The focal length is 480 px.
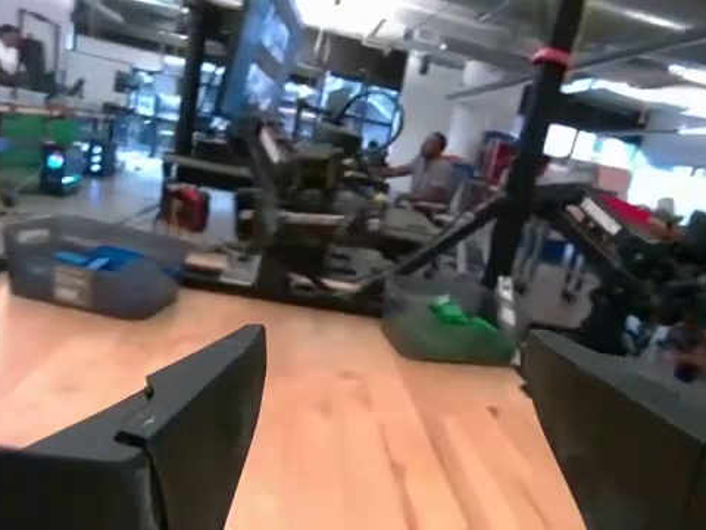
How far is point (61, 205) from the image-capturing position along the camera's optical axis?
387.8 centimetres

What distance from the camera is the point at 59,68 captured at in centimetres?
427.9

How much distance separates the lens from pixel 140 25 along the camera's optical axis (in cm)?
453.1

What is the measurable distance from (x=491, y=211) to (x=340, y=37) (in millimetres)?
4589

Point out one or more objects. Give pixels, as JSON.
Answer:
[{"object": "blue blocks", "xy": [99, 261]}]

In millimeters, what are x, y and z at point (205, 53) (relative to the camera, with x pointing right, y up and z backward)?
(-382, 546, -1237)

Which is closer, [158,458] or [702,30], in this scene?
[158,458]

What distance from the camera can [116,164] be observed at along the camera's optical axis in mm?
4698

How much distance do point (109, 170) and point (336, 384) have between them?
4884 millimetres

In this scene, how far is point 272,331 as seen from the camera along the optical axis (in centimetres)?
62.3

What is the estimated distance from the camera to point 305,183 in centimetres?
58.9

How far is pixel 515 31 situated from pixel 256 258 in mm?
4959

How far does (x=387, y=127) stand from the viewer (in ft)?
16.72

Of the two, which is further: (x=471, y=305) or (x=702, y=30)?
(x=702, y=30)

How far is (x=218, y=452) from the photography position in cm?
7.9

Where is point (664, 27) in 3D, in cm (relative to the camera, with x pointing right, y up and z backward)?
(275.6, 210.4, -415.4)

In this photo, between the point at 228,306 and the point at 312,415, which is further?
the point at 228,306

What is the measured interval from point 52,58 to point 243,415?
523.9 centimetres
